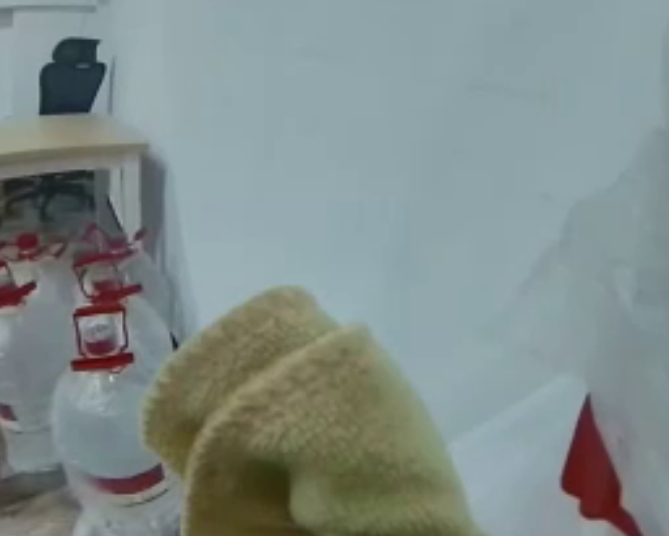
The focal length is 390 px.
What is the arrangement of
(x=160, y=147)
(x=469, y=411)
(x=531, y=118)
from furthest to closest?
(x=160, y=147) → (x=469, y=411) → (x=531, y=118)

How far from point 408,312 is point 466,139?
172 mm

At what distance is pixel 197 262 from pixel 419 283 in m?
0.76

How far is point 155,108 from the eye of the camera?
52.34 inches

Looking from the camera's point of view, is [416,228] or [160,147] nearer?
[416,228]

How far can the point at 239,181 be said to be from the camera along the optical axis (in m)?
0.76

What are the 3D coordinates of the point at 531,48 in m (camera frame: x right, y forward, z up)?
(0.140, 0.273, 0.174)

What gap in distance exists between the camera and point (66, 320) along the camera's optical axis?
891 mm

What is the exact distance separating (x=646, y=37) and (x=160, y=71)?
140.0 centimetres

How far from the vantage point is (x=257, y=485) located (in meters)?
0.08

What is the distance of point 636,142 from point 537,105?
3.22 inches

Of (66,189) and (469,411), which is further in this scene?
(66,189)

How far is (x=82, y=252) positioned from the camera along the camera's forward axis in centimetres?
104.4

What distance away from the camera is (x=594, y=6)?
22.9 cm

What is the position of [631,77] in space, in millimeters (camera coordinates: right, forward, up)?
(182, 212, 135)

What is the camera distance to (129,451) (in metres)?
0.68

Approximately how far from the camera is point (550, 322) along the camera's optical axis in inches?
10.27

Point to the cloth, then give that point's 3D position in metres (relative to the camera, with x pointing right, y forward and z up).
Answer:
(335, 461), at (-0.001, 0.075, -0.039)
